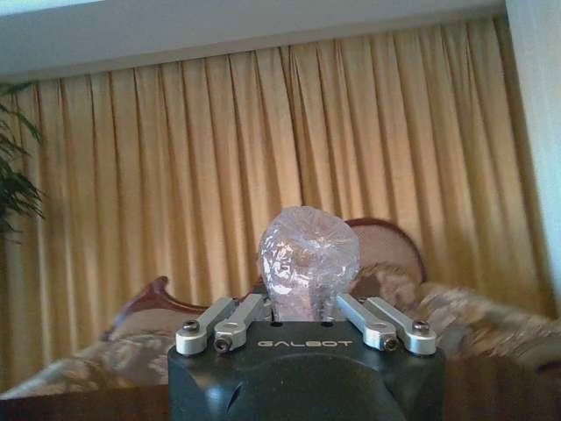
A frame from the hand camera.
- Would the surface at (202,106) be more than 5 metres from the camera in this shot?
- no
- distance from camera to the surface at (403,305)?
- 141.3 centimetres
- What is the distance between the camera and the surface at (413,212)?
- 230.1 centimetres
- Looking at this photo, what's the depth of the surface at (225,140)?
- 238.0 centimetres
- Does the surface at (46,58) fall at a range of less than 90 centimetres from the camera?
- no
